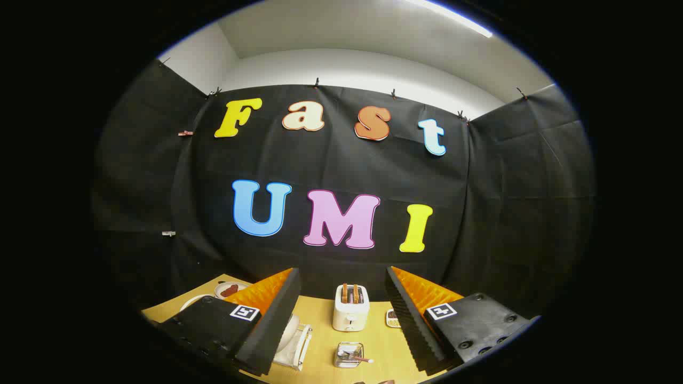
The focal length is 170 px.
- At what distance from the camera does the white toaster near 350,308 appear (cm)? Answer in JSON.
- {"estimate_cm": 46.5}
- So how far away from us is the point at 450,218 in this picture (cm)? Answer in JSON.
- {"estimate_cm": 87.1}
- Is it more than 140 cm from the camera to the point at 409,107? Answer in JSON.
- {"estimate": false}
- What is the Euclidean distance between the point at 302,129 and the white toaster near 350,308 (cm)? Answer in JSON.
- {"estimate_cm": 93.5}
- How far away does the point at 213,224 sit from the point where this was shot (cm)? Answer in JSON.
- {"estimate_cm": 74.7}
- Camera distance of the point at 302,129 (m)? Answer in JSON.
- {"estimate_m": 0.825}
